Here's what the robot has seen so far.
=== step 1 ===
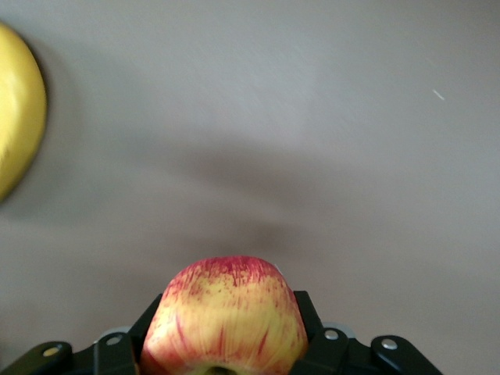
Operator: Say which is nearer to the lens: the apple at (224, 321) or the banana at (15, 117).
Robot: The apple.
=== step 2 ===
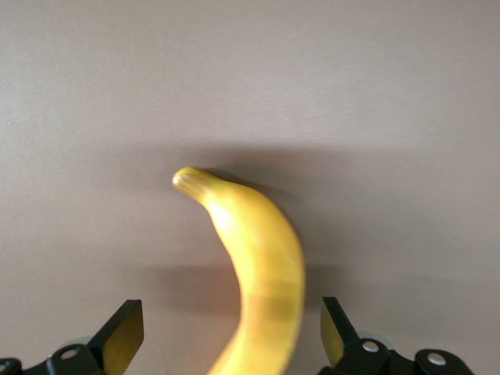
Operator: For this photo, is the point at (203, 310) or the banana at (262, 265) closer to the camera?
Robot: The banana at (262, 265).
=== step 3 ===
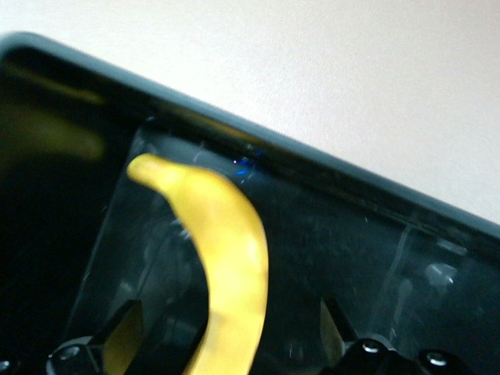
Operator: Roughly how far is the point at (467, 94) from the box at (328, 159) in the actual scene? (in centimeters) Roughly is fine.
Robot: 15cm.
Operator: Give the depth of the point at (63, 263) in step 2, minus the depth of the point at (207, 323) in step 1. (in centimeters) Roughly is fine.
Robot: 11cm.
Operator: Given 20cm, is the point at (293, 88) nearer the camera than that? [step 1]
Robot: No.
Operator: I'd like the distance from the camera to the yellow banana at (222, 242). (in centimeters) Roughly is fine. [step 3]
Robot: 15cm.
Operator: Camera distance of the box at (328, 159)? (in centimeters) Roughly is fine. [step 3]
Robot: 10cm.
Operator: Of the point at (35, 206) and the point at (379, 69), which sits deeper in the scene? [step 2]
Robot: The point at (35, 206).
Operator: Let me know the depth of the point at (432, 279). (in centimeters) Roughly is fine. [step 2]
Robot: 19cm.
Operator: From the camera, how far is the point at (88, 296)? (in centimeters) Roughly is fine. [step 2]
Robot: 21cm.
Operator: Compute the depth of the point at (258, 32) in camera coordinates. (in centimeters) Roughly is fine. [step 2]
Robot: 17cm.
